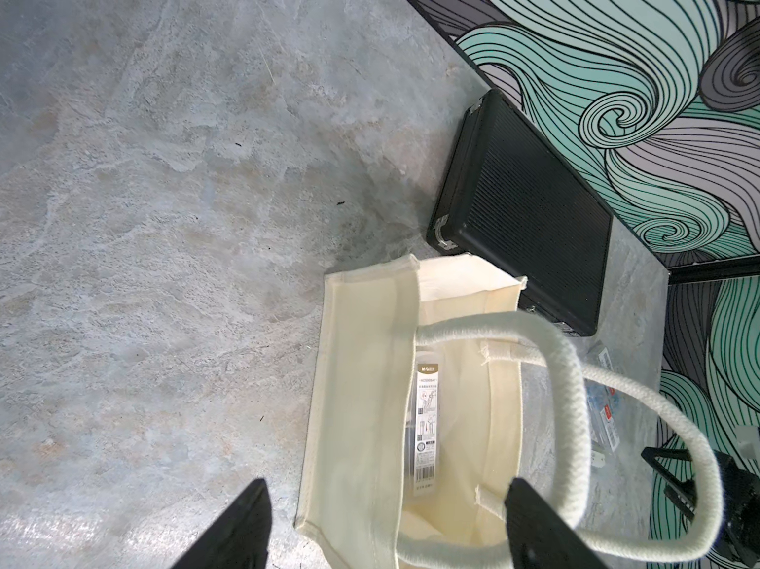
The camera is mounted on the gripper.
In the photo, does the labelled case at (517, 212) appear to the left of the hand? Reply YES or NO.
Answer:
NO
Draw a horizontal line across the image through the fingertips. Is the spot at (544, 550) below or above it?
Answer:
The spot at (544, 550) appears below the fingertips in the image.
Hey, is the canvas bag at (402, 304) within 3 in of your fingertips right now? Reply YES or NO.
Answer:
NO
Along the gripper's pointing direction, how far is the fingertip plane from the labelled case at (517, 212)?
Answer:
Still 375 mm.
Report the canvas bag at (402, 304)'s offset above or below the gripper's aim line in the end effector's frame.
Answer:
Shift 21 mm down.
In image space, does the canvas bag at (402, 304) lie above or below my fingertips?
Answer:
In the photo, the canvas bag at (402, 304) is above the fingertips.
